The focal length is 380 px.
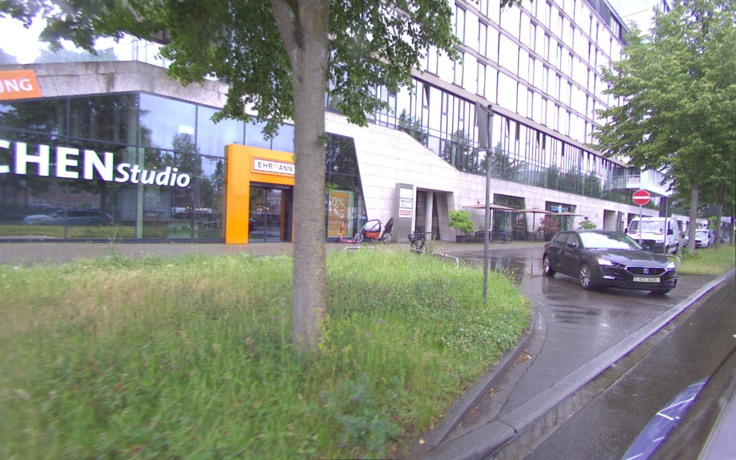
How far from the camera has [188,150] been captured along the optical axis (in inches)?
584

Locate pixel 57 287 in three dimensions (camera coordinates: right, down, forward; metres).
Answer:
(-4.40, 0.86, 5.48)

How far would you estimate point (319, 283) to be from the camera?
21.8ft

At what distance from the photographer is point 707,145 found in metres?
14.1

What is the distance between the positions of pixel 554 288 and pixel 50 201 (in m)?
15.2

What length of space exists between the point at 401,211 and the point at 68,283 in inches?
699

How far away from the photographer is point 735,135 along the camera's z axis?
46.7ft

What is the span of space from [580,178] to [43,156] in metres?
46.2

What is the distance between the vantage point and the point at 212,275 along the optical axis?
23.8 feet

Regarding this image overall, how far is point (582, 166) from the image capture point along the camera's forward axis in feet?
142

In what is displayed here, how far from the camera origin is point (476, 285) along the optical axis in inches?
293

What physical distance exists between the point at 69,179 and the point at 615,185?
6491 centimetres

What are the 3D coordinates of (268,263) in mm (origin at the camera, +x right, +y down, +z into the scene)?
(-2172, 840, 8705)

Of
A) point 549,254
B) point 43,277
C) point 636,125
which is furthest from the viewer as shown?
point 636,125

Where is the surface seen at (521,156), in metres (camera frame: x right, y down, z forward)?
(13.85, -5.86, 33.34)

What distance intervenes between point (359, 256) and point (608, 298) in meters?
5.42

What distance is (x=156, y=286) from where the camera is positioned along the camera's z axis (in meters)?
5.33

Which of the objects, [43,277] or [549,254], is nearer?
[43,277]

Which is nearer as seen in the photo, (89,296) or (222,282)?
(89,296)

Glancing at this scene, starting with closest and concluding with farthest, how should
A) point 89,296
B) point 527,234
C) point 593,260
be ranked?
point 89,296 < point 593,260 < point 527,234

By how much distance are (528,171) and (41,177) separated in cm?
3391

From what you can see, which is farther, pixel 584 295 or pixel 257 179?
pixel 257 179

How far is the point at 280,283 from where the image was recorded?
664 centimetres
